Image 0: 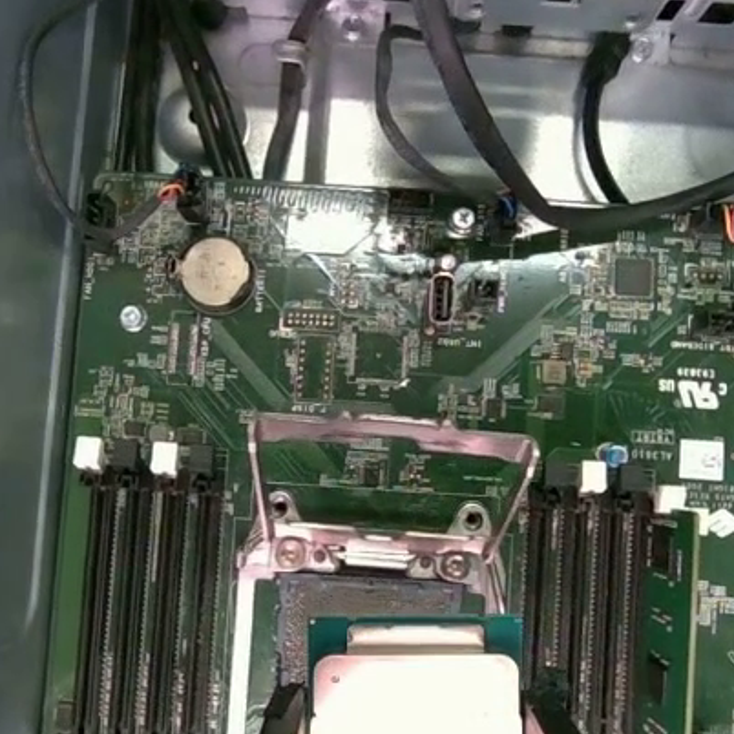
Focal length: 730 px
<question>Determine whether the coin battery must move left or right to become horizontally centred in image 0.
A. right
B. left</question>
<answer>A</answer>
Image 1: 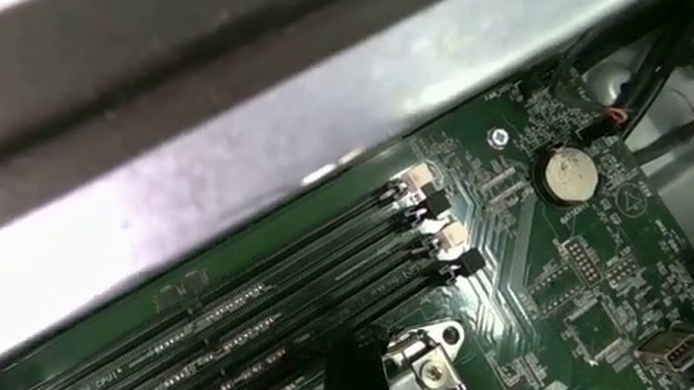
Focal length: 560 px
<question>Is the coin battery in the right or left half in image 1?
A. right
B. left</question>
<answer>A</answer>
